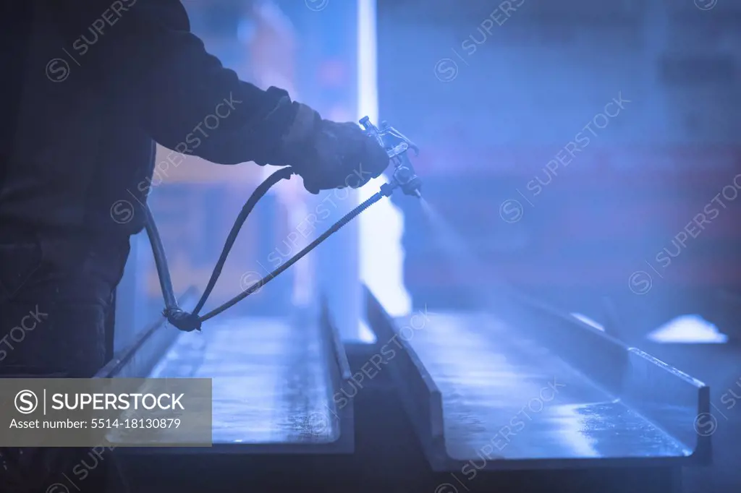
Distance of the work glove seen at (x=331, y=152) from the lens? Tell me briefly.
Answer:
About 6.3 ft from the camera.
How far would I have to move to get from the work glove seen at (x=331, y=152) to the black rubber hose seen at (x=296, y=256) in a straight line? Tell me briefly.
Answer:
0.9 ft or so.
